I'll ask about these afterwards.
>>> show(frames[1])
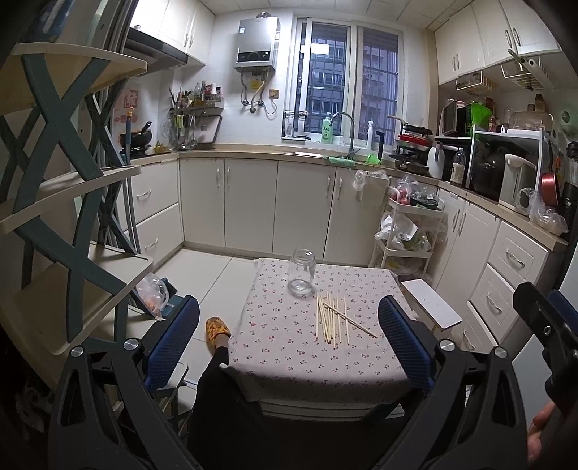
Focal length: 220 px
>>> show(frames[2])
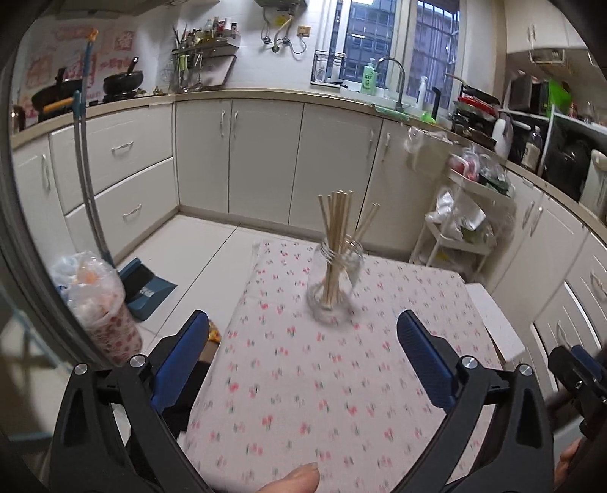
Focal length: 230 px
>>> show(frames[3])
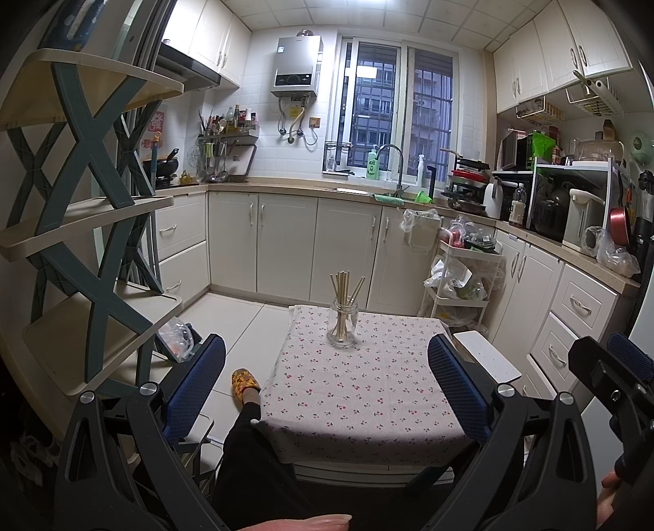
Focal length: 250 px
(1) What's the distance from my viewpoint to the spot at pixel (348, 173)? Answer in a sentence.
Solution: Seen from the camera, the spot at pixel (348, 173) lies at a depth of 1.940 metres.
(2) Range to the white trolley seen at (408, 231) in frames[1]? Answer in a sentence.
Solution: The estimated depth of the white trolley seen at (408, 231) in frames[1] from the camera is 1.171 metres.
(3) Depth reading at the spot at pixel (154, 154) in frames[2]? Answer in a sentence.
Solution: The spot at pixel (154, 154) in frames[2] appears at a camera distance of 1.019 metres.
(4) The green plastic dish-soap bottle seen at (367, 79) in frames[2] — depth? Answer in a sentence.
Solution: The camera is separated from the green plastic dish-soap bottle seen at (367, 79) in frames[2] by 1.264 metres.
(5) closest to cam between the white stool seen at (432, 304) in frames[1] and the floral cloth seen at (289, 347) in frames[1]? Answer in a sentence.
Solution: Between the white stool seen at (432, 304) in frames[1] and the floral cloth seen at (289, 347) in frames[1], the one closer to the camera is the floral cloth.
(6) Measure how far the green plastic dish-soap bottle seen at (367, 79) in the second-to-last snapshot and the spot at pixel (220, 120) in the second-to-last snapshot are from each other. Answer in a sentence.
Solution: A string stretched from the green plastic dish-soap bottle seen at (367, 79) in the second-to-last snapshot to the spot at pixel (220, 120) in the second-to-last snapshot would measure 1.031 metres.
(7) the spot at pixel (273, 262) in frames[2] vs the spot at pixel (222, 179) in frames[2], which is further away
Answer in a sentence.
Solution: Of the spot at pixel (273, 262) in frames[2] and the spot at pixel (222, 179) in frames[2], the more remote from the camera is the spot at pixel (222, 179) in frames[2].
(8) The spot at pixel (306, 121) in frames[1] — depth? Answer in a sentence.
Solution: The z-distance from the camera to the spot at pixel (306, 121) in frames[1] is 1.871 metres.
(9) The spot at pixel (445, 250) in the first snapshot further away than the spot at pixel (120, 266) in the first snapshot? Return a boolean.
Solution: True
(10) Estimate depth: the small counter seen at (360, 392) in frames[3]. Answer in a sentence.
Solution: Along the camera's viewing axis, the small counter seen at (360, 392) in frames[3] is 0.523 metres out.
